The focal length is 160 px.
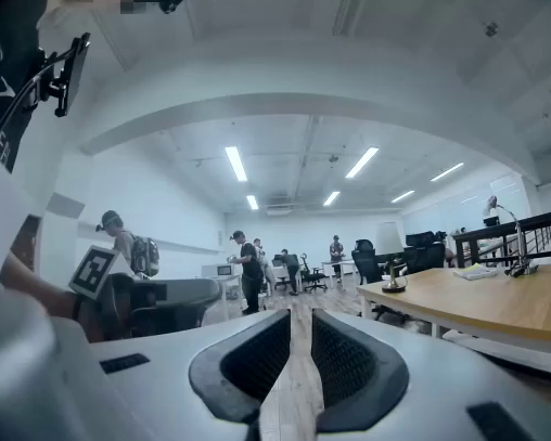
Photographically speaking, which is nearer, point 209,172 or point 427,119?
point 427,119

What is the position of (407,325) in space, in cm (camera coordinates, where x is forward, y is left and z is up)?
(136.5, -154.2, -126.7)

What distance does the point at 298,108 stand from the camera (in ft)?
3.959

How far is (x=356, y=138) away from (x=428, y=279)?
11.821ft

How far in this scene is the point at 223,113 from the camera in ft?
4.093

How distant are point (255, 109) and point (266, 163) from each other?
3.002 metres

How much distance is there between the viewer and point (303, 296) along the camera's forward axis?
403.3 centimetres

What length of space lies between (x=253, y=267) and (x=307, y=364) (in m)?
1.925

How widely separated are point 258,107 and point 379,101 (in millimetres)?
1004

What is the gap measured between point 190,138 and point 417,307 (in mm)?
3939

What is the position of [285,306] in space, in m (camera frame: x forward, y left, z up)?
(3.360, -0.190, -1.887)

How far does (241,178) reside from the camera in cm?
370.0

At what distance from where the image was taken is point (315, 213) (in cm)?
593.9

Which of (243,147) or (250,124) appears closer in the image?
(250,124)

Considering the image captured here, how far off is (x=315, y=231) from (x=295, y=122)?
12.509 feet

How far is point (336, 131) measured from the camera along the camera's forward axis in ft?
10.462

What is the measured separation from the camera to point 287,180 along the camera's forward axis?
5.107m

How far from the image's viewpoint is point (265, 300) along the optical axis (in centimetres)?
406.0

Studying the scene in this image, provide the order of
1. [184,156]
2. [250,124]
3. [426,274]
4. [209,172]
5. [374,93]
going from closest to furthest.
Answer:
[426,274]
[374,93]
[250,124]
[184,156]
[209,172]

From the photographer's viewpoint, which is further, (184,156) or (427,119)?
(184,156)

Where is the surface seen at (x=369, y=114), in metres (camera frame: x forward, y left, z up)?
(1.187, -0.800, 0.969)

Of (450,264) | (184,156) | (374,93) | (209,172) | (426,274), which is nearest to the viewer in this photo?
(426,274)

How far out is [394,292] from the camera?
0.682 meters
